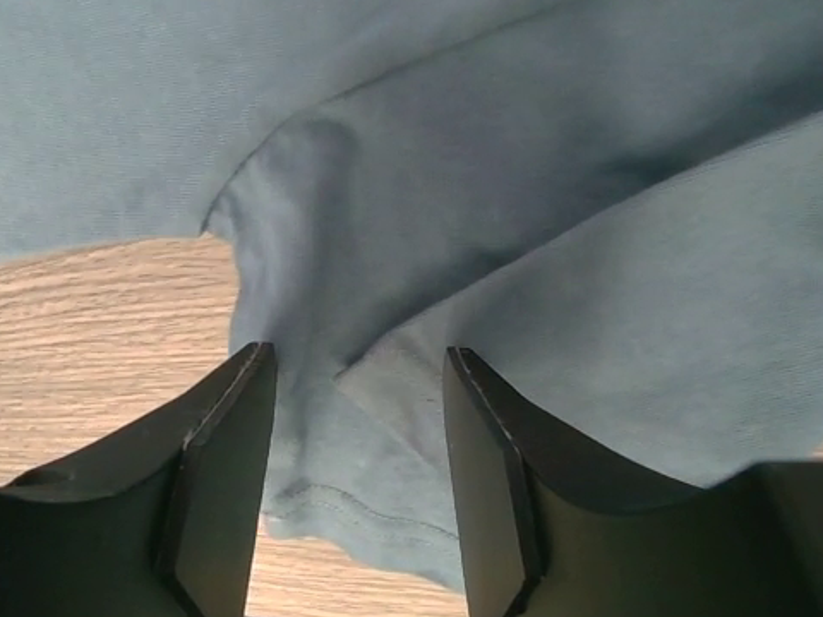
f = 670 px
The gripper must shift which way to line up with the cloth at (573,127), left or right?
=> right
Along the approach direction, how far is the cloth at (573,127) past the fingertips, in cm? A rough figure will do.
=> 2
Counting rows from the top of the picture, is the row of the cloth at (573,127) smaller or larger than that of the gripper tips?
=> smaller
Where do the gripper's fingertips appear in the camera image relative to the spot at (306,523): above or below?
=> above
